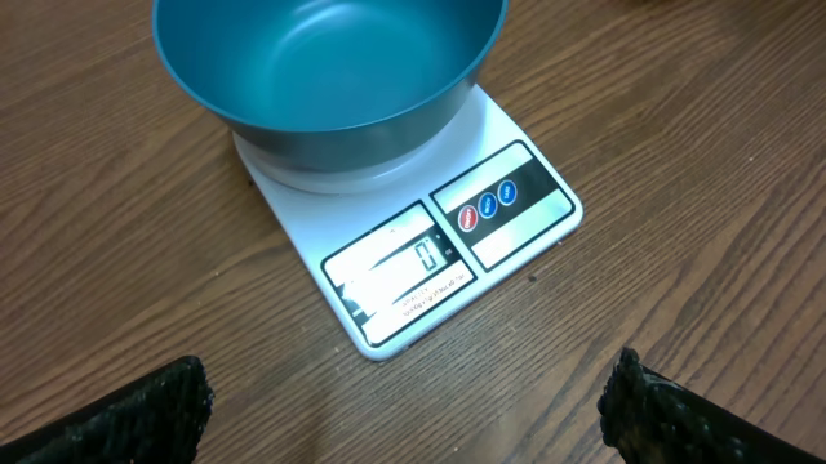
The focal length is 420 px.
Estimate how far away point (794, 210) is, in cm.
25.6
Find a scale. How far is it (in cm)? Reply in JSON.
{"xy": [417, 227], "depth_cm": 23.7}
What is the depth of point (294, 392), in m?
0.223
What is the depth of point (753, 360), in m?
0.223
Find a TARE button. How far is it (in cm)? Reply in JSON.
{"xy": [506, 187], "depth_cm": 24.6}
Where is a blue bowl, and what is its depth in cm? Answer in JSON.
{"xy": [337, 77], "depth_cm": 26.0}
